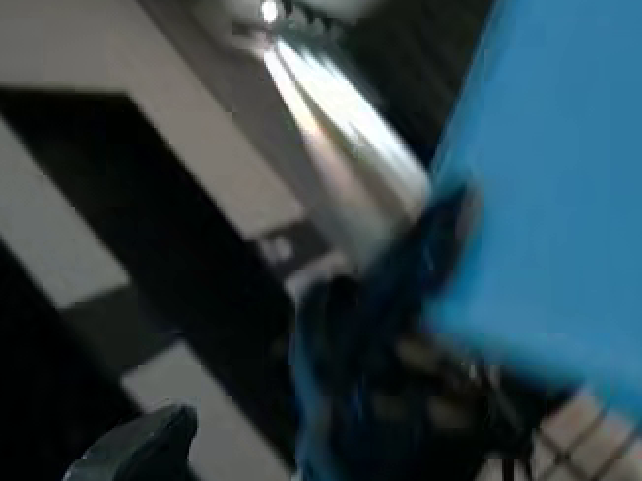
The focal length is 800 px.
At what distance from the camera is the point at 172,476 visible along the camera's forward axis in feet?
0.33

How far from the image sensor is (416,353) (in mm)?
277

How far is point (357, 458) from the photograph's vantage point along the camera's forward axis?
27.7cm

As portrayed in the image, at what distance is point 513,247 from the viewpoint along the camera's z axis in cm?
26.2

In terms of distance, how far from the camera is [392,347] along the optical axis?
0.903 feet

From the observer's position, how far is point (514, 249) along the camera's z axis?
262mm

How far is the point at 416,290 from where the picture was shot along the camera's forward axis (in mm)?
273
